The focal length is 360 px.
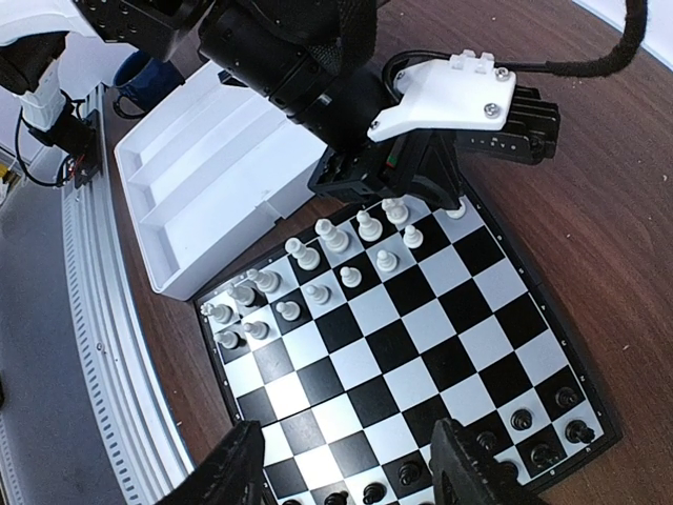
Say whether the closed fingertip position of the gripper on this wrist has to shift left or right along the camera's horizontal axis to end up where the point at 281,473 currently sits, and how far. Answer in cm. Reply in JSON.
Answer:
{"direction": "left", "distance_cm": 5.1}

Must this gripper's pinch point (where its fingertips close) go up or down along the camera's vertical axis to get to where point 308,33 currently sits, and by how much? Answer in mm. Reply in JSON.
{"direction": "up", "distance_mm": 145}

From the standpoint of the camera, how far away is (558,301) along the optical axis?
24.7 centimetres

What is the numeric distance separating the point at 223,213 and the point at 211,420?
21.2 cm

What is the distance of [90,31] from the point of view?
140mm

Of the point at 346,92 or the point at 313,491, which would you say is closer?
the point at 346,92

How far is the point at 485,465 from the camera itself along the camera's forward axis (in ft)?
0.212

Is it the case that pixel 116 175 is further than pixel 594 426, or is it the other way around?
pixel 116 175

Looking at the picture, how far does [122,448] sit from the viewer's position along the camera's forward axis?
12.24 inches

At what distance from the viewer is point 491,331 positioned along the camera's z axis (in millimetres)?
242

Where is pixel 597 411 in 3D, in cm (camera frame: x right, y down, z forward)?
(18.8, 11.9, 19.7)

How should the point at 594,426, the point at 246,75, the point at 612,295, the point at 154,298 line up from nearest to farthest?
the point at 246,75 → the point at 594,426 → the point at 612,295 → the point at 154,298

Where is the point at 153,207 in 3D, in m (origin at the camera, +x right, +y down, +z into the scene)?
(-0.236, -0.052, 0.401)

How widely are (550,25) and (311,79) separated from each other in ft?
1.247

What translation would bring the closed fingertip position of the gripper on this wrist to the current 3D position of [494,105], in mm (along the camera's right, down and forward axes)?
(66, -118, 47)

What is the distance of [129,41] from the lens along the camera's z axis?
0.139m

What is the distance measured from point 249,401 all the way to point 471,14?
508mm

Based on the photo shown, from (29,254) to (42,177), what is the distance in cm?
19.0

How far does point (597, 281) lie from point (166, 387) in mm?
417

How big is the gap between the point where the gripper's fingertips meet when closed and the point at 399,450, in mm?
172

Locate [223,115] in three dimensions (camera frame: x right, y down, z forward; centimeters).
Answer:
(-15.1, -17.1, 41.7)

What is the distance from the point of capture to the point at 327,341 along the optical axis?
0.276 meters

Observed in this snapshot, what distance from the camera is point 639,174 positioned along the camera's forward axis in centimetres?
25.2

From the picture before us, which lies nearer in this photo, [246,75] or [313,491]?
[246,75]

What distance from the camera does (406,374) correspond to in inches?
9.85

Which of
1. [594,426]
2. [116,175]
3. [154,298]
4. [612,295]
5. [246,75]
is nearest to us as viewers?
[246,75]

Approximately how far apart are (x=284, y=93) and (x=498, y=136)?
0.106 m
